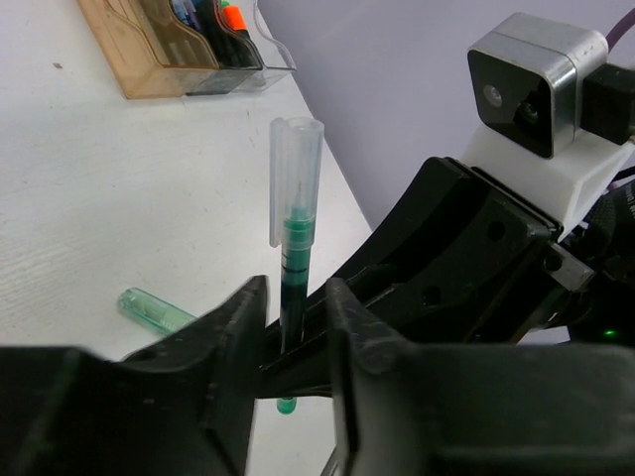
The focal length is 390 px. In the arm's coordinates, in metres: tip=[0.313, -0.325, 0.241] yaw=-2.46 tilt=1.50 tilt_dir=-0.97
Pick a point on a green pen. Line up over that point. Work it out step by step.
Green pen: at (294, 207)
Spot straight below the gripper: (63, 375)
Offset right in the image ≈ -0.029 m (measured in the arm's xy plane; from this camera angle, the point appears right of the landing spot)
Offset up in the image ≈ 0.008 m
Image right, in the arm's axes = (cos(yaw), sin(yaw)) = (cos(-2.46), sin(-2.46)) = (-0.777, -0.630)
Image up, in the arm's axes = (-sin(yaw), cos(yaw)) = (0.630, -0.777)
Move = offset right · image right + offset up · image up = -0.029 · (-0.777, -0.630) + 0.008 · (0.630, -0.777) = (0.028, 0.012) m
New position = tip + move = (0.313, -0.325) + (0.028, 0.012) = (0.341, -0.313) m
Distance to move = √(0.028² + 0.012²) = 0.030 m
Lined up already (within 0.02 m)? 0.030 ≥ 0.02, so no
